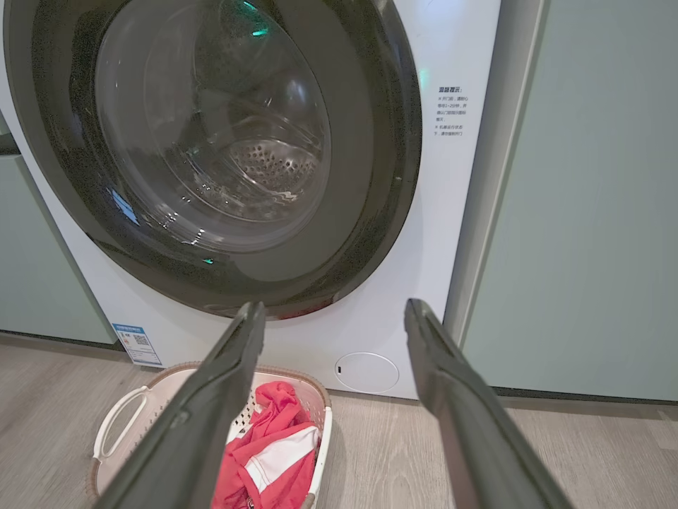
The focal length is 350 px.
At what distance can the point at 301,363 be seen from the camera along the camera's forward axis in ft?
2.031

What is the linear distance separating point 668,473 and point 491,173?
0.593 meters

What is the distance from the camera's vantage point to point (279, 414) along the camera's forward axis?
0.452 meters

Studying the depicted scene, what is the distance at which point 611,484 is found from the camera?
0.529 metres

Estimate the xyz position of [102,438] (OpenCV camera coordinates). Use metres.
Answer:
(-0.307, 0.239, 0.429)

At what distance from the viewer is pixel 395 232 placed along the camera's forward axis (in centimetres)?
38.6

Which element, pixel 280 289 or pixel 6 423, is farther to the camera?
pixel 6 423

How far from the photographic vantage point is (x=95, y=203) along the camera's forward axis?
1.518 feet

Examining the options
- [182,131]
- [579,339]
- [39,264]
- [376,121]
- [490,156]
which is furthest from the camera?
[39,264]

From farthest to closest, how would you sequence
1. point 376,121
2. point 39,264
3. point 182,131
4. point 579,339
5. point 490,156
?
1. point 39,264
2. point 579,339
3. point 182,131
4. point 490,156
5. point 376,121

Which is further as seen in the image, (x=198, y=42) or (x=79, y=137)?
(x=79, y=137)

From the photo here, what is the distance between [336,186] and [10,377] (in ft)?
2.951

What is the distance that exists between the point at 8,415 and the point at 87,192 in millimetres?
568

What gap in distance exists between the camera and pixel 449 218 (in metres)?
0.421

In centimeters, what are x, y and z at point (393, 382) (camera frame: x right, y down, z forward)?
(9.5, 22.8, 61.2)

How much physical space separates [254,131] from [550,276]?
42.1 centimetres

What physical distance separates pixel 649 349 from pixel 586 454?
212mm

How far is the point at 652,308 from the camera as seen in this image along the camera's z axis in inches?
18.14

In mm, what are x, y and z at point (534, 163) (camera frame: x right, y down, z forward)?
(213, -98, 378)

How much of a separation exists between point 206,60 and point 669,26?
1.486ft

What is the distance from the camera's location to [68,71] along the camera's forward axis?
38.0 cm

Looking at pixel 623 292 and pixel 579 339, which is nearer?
pixel 623 292

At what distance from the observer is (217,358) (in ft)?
0.257
